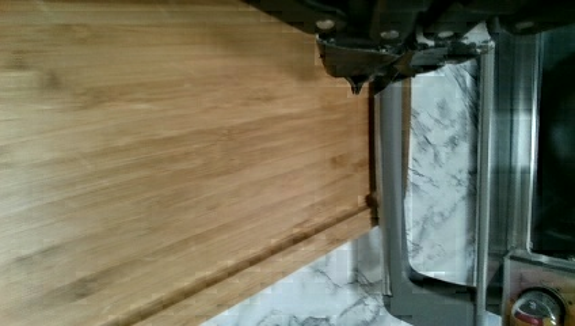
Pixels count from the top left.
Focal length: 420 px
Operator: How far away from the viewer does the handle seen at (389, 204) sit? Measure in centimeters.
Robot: 25.4
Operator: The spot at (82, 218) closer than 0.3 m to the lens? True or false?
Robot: True.
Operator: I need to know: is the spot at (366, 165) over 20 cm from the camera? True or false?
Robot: True.
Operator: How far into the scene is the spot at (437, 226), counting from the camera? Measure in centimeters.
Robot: 36.9
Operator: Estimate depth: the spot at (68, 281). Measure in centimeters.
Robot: 14.9
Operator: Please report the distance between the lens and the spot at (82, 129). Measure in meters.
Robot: 0.147
